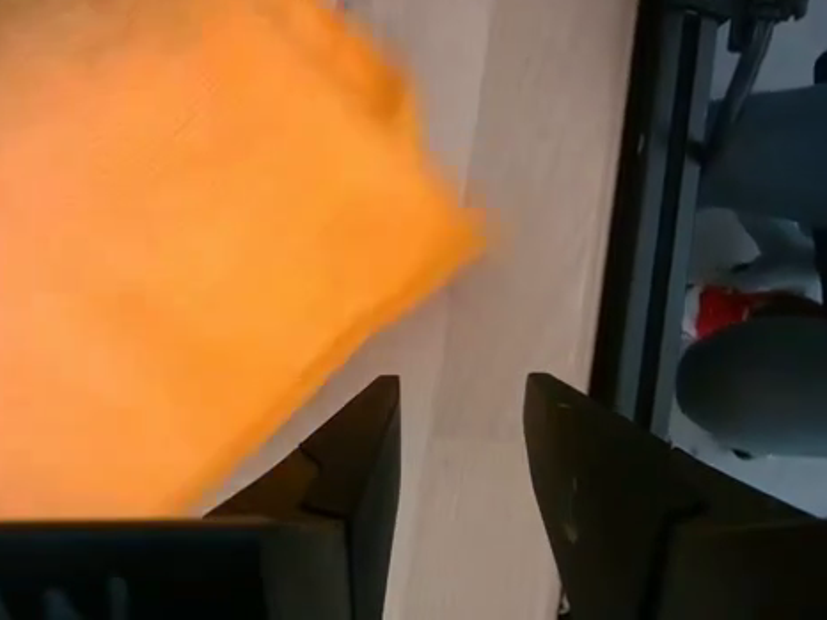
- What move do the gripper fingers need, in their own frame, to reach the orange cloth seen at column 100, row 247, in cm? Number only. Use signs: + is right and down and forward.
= [-9.2, -1.8, 5.3]
